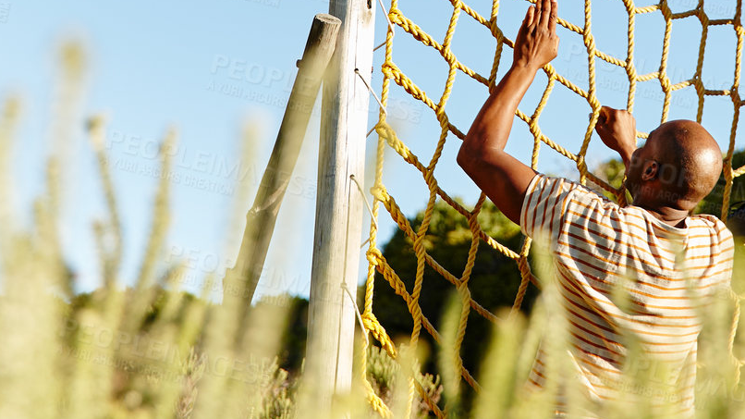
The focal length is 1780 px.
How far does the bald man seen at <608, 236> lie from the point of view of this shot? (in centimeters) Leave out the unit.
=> 354.5
